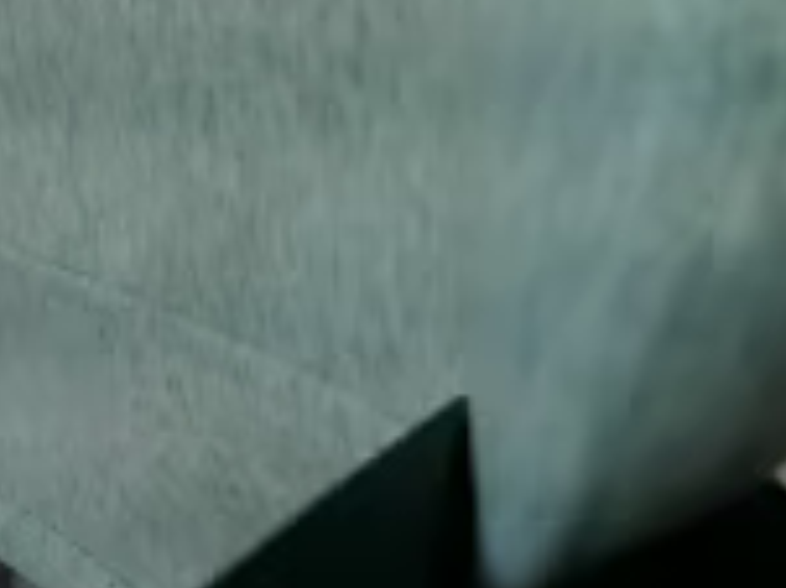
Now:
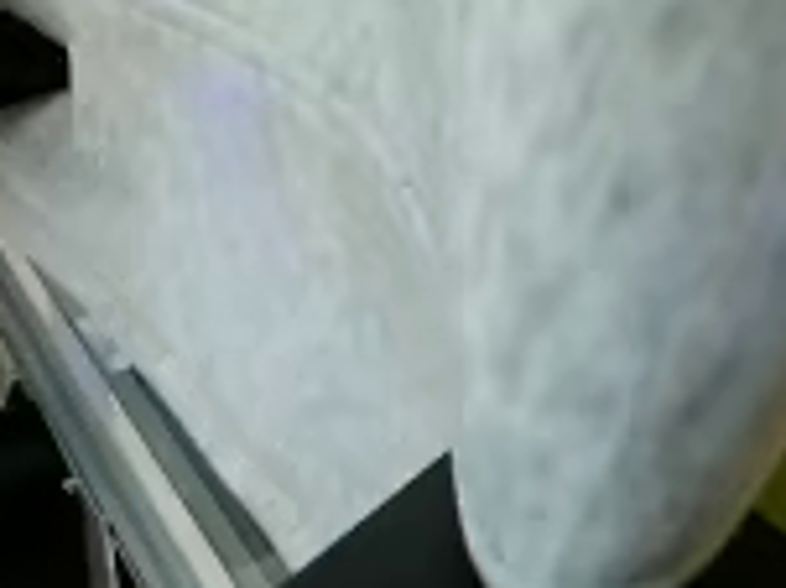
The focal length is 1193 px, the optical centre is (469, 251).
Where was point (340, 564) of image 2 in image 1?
on the gripper
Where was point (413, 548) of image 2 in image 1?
on the gripper
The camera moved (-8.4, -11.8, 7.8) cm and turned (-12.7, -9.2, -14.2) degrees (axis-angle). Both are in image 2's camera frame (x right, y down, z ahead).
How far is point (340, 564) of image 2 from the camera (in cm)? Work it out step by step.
Match in image 1: it moves with the camera, so can't triangulate
Estimated depth ≈ 11.4 cm
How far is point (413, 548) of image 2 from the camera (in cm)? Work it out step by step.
Match in image 1: it moves with the camera, so can't triangulate
Estimated depth ≈ 11.6 cm
